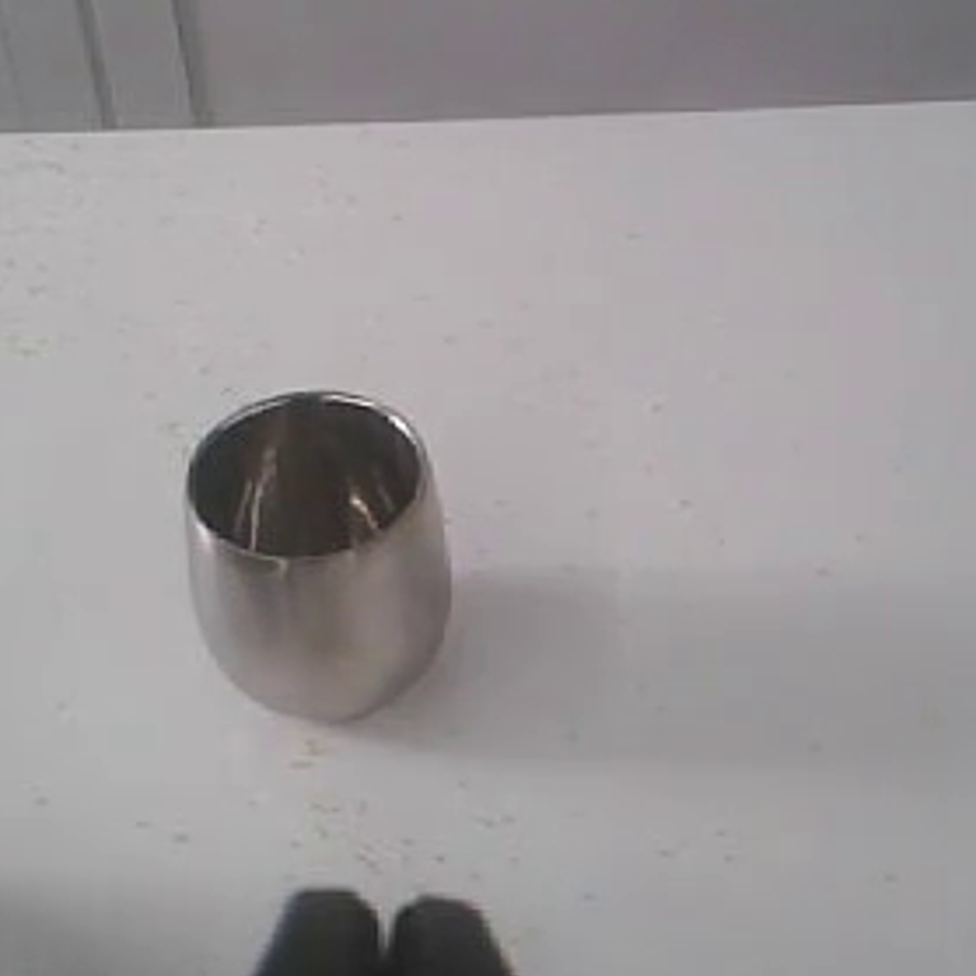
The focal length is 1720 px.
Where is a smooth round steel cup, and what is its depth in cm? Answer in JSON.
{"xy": [313, 515], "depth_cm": 50.4}
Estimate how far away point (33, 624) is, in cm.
53.0
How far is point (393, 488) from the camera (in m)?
0.477
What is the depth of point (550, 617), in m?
0.515
